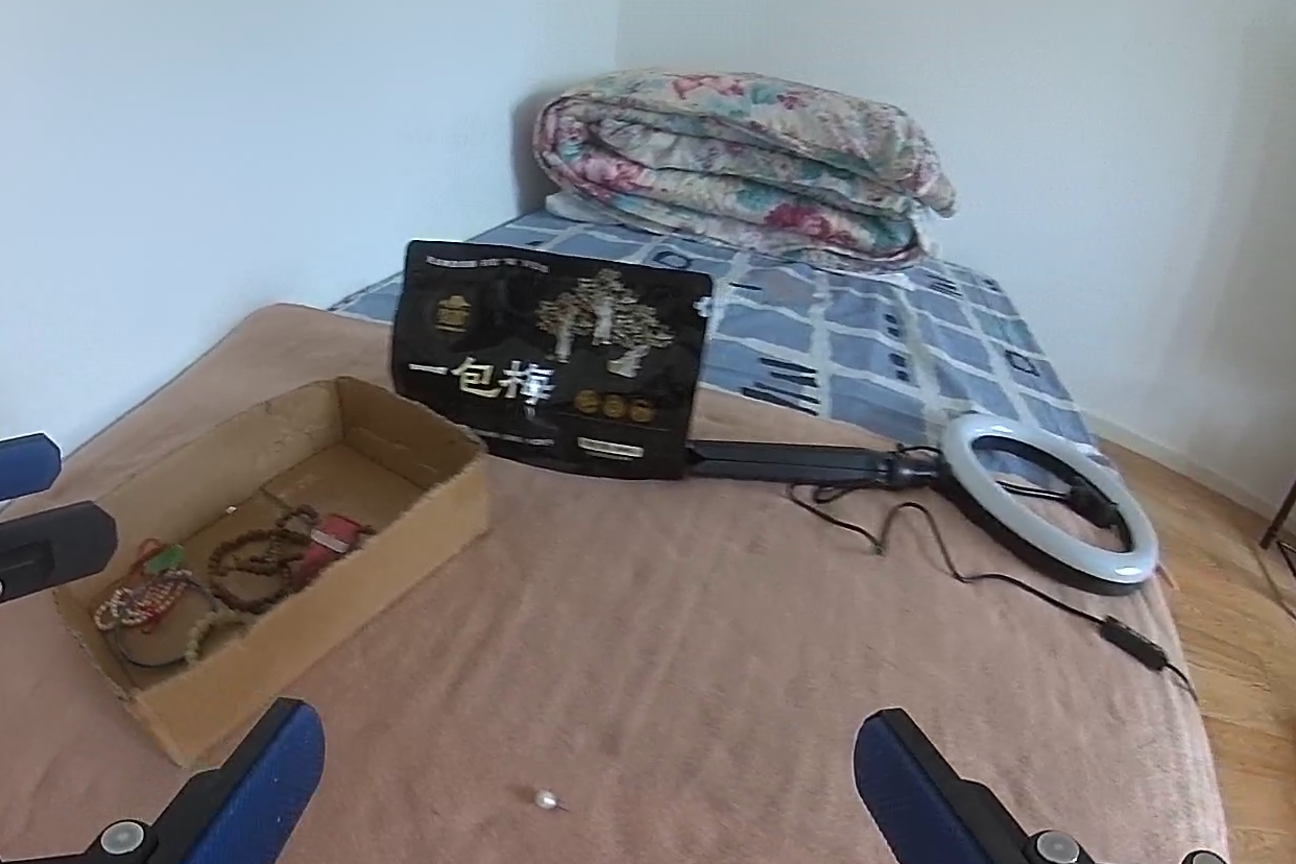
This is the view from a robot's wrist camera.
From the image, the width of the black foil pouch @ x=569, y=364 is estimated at 15.5 cm.
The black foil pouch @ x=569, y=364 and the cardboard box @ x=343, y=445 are 18.4 cm apart.
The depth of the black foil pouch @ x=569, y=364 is 45.5 cm.
